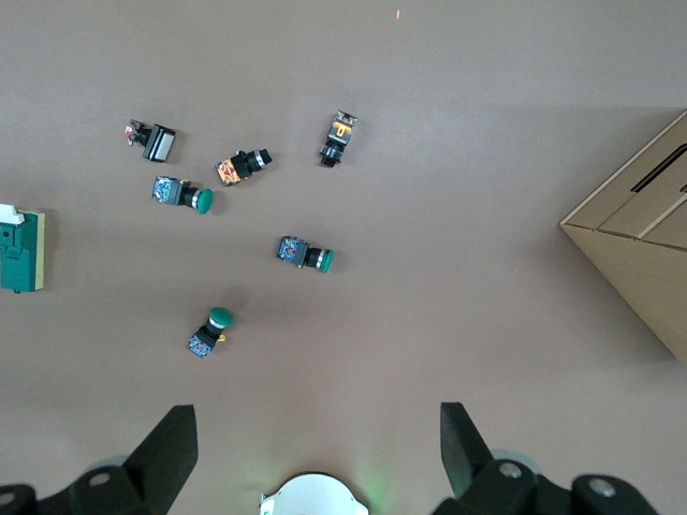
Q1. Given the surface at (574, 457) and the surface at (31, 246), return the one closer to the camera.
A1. The surface at (31, 246) is the nearer one.

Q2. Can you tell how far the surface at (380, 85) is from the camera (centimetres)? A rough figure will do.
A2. The depth is 60 centimetres.

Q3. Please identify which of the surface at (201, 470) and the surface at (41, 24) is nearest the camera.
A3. The surface at (41, 24) is closest.

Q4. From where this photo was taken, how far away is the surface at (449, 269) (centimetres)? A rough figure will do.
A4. 65 centimetres or so.

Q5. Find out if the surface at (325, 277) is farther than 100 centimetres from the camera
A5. no

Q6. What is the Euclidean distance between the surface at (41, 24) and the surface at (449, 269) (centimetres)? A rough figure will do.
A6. About 69 centimetres.

